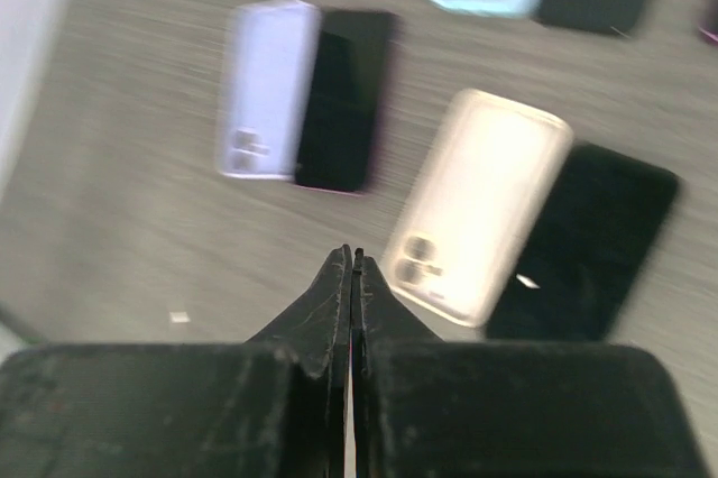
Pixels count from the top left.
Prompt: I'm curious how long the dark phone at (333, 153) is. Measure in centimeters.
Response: 14.4 cm or so.

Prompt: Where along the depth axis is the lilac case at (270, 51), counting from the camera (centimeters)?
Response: About 41.8 cm from the camera.

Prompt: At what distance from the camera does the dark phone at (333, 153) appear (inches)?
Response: Roughly 14.9 in.

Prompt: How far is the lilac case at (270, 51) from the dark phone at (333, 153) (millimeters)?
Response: 117 mm

